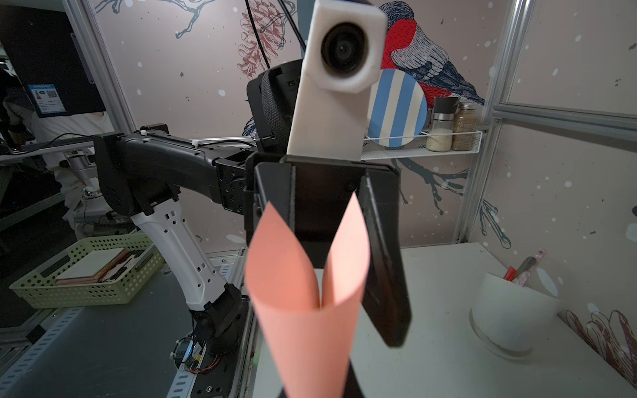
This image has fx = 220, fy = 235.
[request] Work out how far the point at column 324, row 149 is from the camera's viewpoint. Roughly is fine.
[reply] Approx. 14 cm.
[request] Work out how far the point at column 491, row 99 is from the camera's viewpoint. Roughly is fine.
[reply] Approx. 65 cm.
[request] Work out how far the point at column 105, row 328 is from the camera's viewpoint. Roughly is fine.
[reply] Approx. 55 cm.
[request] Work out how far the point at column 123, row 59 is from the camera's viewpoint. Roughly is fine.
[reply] Approx. 54 cm.
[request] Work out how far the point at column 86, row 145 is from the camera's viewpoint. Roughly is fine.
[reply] Approx. 61 cm.
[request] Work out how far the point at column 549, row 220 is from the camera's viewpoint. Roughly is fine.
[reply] Approx. 56 cm.
